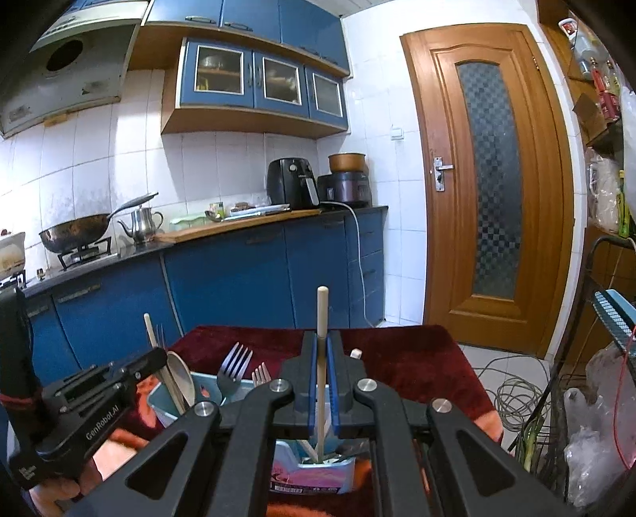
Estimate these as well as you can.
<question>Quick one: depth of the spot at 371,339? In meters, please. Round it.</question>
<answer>0.43 meters.</answer>
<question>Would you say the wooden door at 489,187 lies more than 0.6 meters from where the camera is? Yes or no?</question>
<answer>Yes.</answer>
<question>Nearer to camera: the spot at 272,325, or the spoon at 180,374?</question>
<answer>The spoon at 180,374.</answer>
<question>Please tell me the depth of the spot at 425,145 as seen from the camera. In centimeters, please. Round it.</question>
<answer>106 centimeters.</answer>
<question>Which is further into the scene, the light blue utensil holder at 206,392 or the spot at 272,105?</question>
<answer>The spot at 272,105.</answer>
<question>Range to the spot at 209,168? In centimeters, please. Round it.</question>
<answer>110 centimeters.</answer>
